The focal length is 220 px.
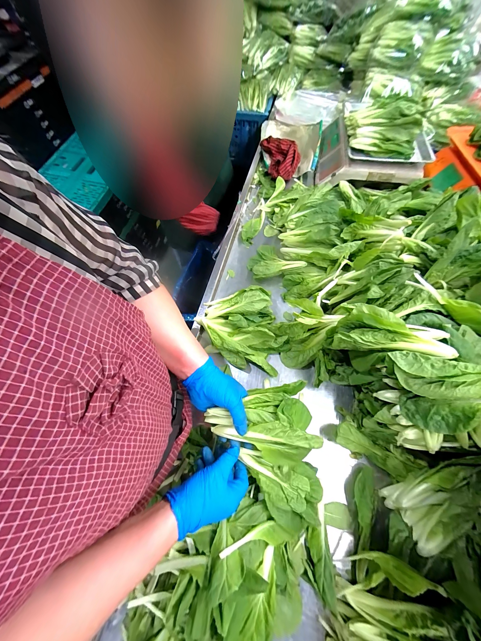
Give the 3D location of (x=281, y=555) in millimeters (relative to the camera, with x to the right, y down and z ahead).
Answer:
(65, 374, 349)

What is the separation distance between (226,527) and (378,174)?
93.6 centimetres

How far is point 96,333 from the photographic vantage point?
19.7 cm

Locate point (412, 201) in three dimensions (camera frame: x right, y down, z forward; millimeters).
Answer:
(469, -324, 607)

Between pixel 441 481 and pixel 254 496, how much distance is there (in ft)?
0.974

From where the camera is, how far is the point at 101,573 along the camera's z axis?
9.12 inches

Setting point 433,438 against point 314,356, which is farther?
point 314,356

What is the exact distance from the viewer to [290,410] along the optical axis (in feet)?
1.274

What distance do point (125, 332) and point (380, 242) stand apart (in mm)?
546

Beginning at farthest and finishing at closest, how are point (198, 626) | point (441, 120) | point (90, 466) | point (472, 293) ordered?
point (441, 120)
point (472, 293)
point (198, 626)
point (90, 466)

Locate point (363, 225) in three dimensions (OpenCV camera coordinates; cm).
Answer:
(28.8, -22.3, 52.0)

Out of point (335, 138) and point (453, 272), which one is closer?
point (453, 272)

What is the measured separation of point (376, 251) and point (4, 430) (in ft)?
1.946

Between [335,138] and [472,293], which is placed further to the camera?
[335,138]

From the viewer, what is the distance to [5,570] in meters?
0.134

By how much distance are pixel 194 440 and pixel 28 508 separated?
316mm

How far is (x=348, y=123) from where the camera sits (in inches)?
26.82

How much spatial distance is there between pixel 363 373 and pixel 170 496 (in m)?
0.374

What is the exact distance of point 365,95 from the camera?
773 millimetres

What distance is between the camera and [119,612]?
0.348 meters

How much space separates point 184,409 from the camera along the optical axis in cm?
39.5

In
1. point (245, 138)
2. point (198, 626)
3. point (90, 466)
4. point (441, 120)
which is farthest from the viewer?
point (245, 138)

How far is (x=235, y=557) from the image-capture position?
1.024 ft
